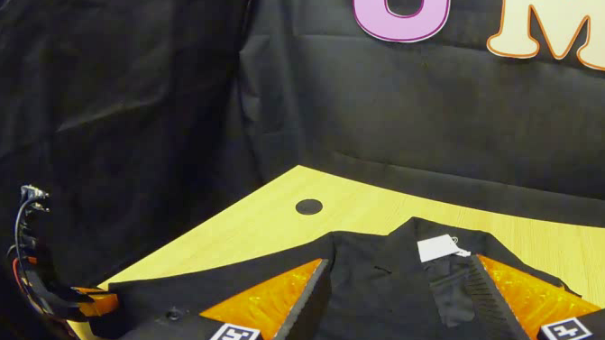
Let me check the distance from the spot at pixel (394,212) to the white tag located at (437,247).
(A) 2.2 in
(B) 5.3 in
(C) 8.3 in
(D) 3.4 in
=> (B) 5.3 in
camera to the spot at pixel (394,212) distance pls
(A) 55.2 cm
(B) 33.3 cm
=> (A) 55.2 cm
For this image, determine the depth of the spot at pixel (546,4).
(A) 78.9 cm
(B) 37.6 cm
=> (B) 37.6 cm
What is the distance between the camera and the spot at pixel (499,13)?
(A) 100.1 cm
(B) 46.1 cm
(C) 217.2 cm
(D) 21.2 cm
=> (B) 46.1 cm
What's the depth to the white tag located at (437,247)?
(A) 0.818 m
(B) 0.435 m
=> (B) 0.435 m
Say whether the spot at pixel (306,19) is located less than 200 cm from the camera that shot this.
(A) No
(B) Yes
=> (B) Yes
